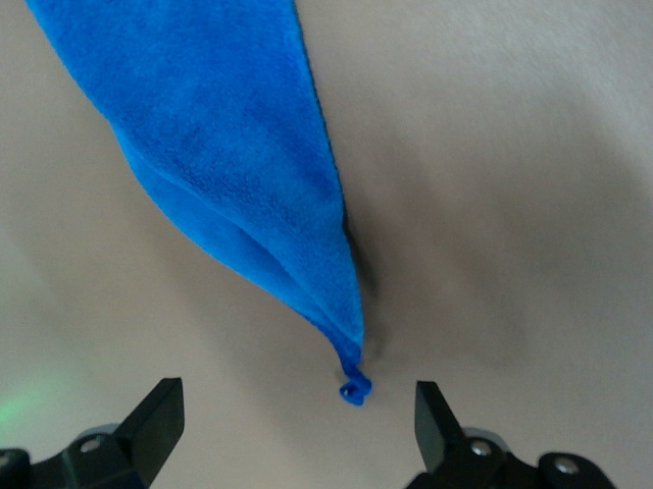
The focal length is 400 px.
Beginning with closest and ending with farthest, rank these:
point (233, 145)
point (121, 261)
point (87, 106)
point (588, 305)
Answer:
1. point (588, 305)
2. point (233, 145)
3. point (87, 106)
4. point (121, 261)

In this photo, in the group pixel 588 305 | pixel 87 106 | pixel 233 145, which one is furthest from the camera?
pixel 87 106

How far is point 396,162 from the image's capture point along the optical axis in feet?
0.54

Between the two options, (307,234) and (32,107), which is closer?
(307,234)

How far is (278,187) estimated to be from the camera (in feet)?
0.57

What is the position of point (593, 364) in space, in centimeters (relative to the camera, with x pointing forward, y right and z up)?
(15.9, 10.7, -4.8)

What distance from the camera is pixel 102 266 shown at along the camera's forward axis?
0.26 meters

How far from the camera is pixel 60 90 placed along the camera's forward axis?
22.4 cm

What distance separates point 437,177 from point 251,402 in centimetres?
17.5

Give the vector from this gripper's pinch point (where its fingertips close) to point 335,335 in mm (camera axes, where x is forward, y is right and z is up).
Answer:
(30, 14, 16)

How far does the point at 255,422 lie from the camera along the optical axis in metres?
0.25

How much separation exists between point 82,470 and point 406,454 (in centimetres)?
16.3

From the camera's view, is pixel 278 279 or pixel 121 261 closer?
pixel 278 279

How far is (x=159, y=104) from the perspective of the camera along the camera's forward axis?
0.589ft

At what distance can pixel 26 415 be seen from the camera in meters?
0.36

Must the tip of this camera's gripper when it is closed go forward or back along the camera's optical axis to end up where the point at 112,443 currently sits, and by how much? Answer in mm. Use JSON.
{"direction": "back", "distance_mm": 56}

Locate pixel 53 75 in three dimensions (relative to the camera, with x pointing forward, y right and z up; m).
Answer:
(0.223, -0.157, 0.097)

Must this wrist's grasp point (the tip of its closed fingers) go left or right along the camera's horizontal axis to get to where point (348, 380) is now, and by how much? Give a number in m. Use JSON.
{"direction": "right", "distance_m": 0.021}

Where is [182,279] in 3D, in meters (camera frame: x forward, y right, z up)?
(0.233, -0.087, -0.020)

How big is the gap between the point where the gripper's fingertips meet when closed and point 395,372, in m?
0.06

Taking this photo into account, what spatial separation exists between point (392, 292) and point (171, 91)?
0.14 m

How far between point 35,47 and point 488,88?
243 millimetres

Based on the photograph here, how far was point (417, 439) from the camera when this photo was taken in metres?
0.14

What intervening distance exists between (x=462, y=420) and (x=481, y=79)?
0.501ft

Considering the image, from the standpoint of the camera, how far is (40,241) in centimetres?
27.4

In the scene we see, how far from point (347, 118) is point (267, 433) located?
0.19 meters

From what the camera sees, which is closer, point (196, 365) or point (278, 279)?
point (278, 279)
